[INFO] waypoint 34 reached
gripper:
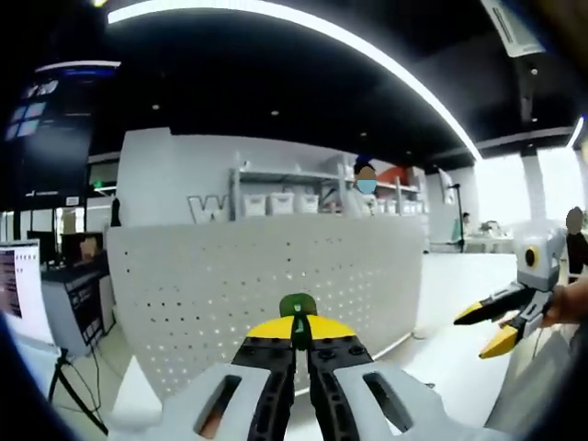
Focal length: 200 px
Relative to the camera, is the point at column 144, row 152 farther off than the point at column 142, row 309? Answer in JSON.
{"answer": true}
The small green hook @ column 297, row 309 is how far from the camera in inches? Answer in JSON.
{"answer_in": 4.6}
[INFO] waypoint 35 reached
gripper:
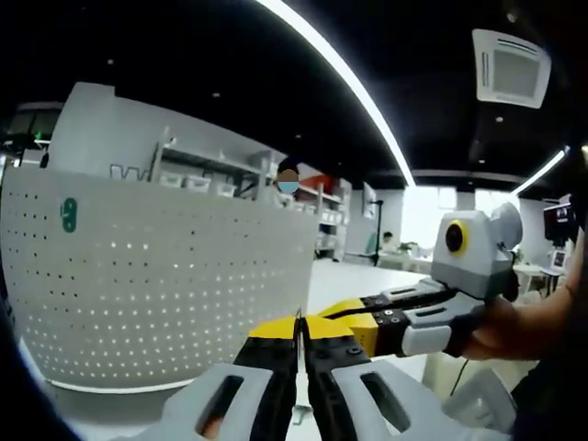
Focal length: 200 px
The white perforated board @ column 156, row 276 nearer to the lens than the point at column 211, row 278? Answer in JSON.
{"answer": true}
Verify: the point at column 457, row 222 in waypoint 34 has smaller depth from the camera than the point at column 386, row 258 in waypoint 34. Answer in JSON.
{"answer": false}
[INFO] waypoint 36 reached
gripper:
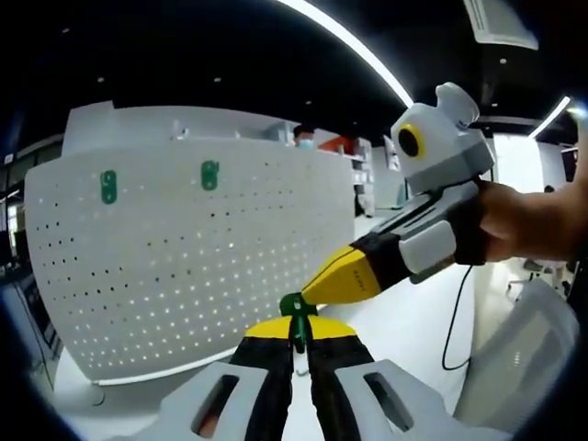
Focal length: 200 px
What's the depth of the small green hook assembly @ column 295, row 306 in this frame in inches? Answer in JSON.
{"answer_in": 4.7}
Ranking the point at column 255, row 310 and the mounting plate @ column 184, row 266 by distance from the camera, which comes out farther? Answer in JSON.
{"answer": "point at column 255, row 310"}
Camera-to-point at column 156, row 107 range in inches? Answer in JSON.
{"answer_in": 72.1}
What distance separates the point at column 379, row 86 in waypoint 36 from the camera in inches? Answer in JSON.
{"answer_in": 99.6}
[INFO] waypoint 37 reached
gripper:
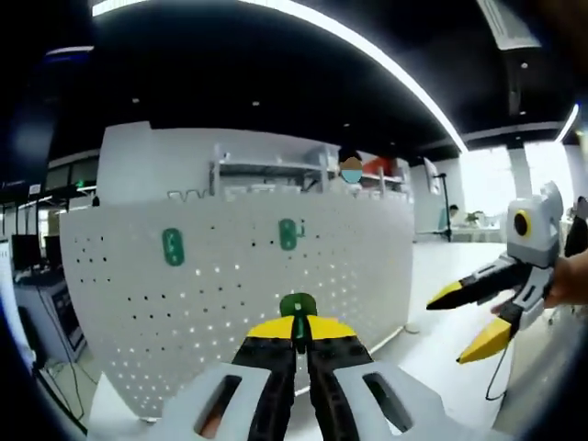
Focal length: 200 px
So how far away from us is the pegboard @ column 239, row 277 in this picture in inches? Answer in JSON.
{"answer_in": 9.4}
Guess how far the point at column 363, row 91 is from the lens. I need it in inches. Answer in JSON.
{"answer_in": 85.7}
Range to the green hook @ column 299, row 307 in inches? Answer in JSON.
{"answer_in": 4.8}
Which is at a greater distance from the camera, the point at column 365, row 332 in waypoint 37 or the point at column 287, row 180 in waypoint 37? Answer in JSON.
{"answer": "point at column 287, row 180 in waypoint 37"}
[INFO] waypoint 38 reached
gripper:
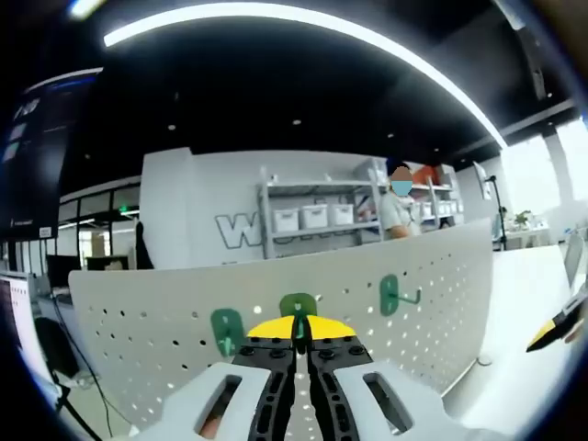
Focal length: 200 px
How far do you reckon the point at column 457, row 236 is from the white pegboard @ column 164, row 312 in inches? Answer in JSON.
{"answer_in": 14.5}
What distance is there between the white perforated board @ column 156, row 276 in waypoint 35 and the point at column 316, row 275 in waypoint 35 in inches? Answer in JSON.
{"answer_in": 47.8}
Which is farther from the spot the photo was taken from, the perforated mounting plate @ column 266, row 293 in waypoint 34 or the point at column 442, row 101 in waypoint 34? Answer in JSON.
{"answer": "point at column 442, row 101 in waypoint 34"}
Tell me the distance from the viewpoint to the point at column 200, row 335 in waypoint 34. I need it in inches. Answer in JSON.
{"answer_in": 9.5}
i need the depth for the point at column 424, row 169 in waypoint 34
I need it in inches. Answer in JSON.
{"answer_in": 179.5}
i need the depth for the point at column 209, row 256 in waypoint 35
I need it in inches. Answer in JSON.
{"answer_in": 11.7}
